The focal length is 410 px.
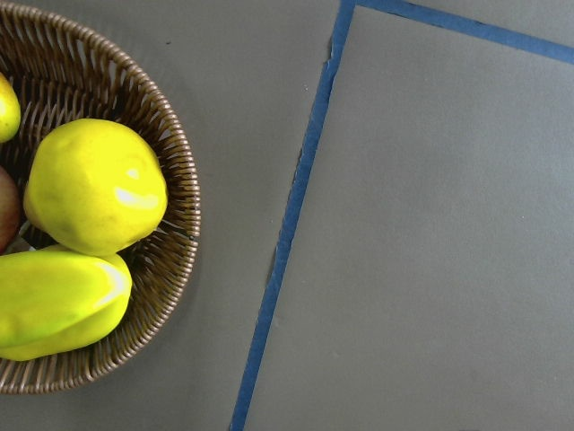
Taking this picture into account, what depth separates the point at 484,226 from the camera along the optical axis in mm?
294

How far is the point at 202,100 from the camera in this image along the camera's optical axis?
0.282 meters

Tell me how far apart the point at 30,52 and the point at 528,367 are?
1.320ft

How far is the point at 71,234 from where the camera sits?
217 millimetres

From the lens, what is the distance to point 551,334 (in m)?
0.303

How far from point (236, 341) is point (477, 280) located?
18.0 centimetres

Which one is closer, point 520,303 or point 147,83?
point 147,83

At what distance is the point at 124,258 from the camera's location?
0.285 m

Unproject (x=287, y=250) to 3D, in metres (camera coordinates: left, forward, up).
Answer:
(0.001, 0.295, -0.026)

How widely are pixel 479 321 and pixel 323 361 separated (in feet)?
0.385

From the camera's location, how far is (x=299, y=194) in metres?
0.290

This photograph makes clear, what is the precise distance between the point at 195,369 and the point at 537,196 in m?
0.274

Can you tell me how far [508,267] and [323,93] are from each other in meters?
0.180

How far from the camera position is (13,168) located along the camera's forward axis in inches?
10.98

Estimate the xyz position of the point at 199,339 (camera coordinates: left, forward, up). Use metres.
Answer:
(0.064, 0.301, -0.091)

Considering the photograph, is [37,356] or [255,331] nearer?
[37,356]

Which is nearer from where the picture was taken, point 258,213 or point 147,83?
point 147,83

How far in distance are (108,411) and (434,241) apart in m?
0.270

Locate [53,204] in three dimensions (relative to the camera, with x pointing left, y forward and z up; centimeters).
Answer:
(12.1, 21.3, 0.5)

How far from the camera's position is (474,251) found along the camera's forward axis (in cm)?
29.6

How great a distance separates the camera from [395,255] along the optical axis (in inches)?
11.66
